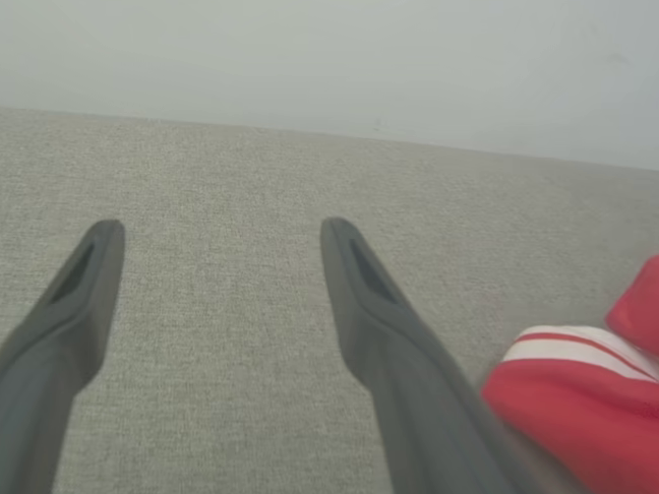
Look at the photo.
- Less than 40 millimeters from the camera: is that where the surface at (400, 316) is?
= no
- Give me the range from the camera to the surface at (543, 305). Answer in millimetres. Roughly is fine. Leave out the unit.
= 306
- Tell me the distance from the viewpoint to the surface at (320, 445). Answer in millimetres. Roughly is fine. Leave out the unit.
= 205
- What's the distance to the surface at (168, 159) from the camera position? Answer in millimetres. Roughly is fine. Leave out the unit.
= 339
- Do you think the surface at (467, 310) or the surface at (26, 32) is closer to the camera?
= surface at (467, 310)
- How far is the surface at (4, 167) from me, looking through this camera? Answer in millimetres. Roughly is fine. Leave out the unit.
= 282
